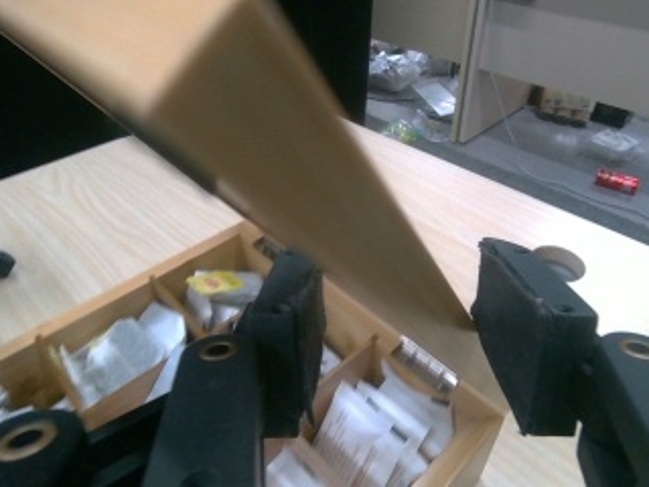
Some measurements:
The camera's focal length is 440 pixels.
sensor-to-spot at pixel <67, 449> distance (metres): 0.05
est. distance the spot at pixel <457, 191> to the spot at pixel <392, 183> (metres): 0.07
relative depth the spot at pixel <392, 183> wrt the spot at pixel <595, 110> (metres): -1.43
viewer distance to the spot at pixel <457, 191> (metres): 0.49
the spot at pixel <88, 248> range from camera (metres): 0.45
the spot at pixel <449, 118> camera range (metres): 1.94
